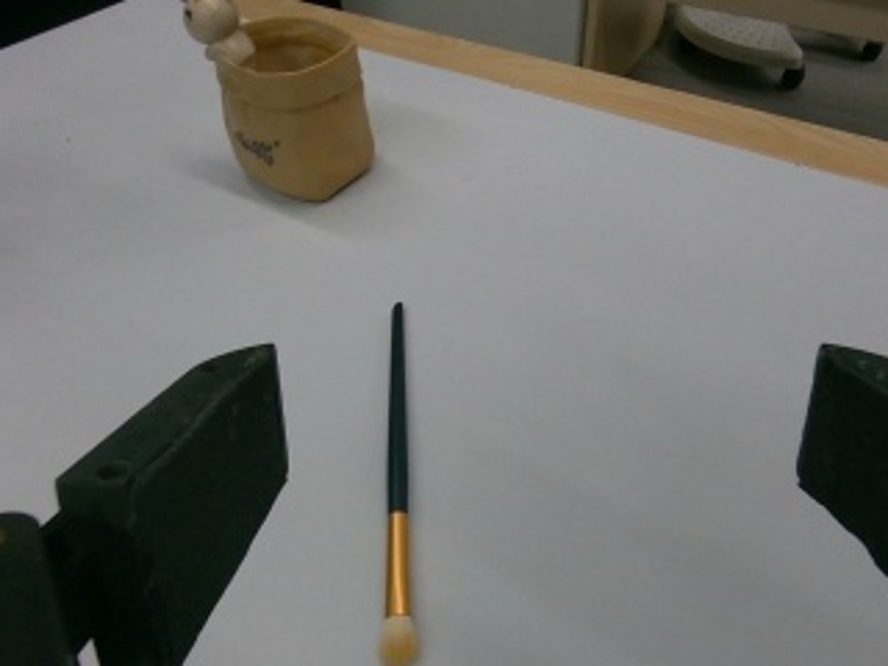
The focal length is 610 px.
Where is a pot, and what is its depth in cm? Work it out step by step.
Pixel: (292, 120)
Endpoints: (226, 121), (363, 98)
Size in pixels = sqrt((363 - 226)^2 + (121 - 98)^2) = 139 px
Actual size: about 7.4 cm
Distance from the camera = focal length * actual size / size in pixels = 610 * 7.4 / 139 = 32.5 cm
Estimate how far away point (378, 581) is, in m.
0.202
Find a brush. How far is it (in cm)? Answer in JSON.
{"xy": [395, 450], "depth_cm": 23.1}
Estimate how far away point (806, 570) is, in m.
0.201
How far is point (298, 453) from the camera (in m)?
0.236
